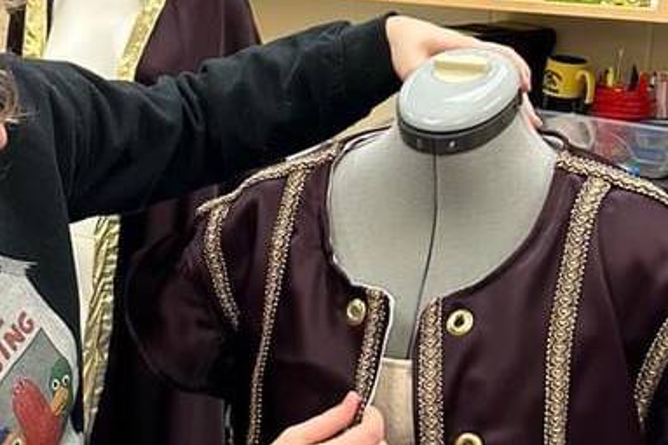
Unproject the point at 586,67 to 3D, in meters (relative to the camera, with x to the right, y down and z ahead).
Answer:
(0.45, -0.28, 2.22)

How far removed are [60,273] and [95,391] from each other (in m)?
0.86

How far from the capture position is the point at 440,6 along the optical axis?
2.26 metres

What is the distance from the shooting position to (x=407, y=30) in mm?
1076

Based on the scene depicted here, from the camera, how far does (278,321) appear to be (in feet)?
3.12

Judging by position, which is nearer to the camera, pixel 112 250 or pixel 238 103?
pixel 238 103

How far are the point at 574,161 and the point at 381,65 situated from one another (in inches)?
9.0

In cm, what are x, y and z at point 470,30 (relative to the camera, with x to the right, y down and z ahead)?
(24, -35, 222)

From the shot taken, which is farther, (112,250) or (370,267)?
(112,250)

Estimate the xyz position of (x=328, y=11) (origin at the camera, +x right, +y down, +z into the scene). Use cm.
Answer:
(-1, -47, 270)

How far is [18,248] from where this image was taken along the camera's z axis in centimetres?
99

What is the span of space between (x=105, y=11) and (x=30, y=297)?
985 mm

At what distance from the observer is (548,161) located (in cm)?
92

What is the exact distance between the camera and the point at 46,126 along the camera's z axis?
40.2 inches

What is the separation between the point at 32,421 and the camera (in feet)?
3.19

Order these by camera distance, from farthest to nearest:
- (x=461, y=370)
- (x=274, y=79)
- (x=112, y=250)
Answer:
(x=112, y=250) → (x=274, y=79) → (x=461, y=370)

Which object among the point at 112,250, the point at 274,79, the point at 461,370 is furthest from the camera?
the point at 112,250

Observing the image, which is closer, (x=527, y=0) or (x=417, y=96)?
(x=417, y=96)

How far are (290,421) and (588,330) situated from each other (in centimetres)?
25

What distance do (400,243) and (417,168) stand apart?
0.19 ft

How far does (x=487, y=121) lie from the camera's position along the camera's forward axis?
86cm

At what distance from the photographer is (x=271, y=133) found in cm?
114

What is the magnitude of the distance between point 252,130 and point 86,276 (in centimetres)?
82
